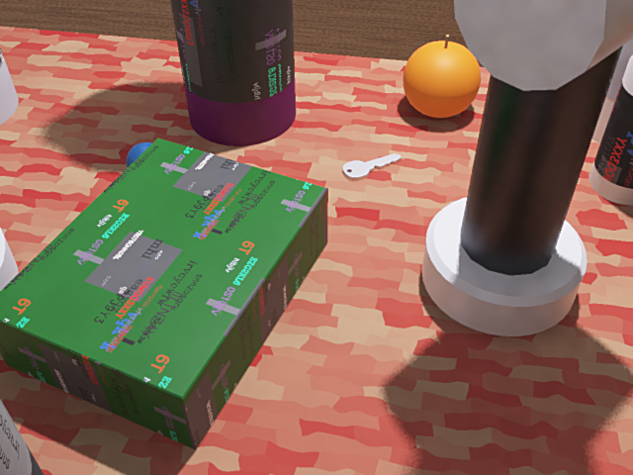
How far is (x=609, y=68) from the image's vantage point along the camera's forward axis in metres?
0.316

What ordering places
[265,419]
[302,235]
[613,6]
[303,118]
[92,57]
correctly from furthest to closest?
[92,57], [303,118], [302,235], [265,419], [613,6]

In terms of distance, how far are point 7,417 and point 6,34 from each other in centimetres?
49.7

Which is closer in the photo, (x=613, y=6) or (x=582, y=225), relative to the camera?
(x=613, y=6)

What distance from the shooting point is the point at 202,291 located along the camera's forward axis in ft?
1.238

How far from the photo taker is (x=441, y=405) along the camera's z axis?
383mm

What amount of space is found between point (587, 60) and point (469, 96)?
10.61 inches

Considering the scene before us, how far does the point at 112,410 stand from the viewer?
0.378 metres

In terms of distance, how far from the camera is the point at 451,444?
1.202 feet

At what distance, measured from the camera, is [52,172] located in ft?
1.731

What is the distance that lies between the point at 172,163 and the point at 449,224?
18.1cm

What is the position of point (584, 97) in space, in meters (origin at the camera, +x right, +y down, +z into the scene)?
(0.122, -0.064, 0.320)

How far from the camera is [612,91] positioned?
519 millimetres

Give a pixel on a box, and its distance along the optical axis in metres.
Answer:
(165, 287), 0.379 metres

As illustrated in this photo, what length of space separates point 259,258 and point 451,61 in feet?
0.798

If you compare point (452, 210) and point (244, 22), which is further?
point (244, 22)

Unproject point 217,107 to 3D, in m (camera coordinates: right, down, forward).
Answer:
(-0.075, -0.098, 0.526)

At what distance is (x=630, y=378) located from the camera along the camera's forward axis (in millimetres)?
395
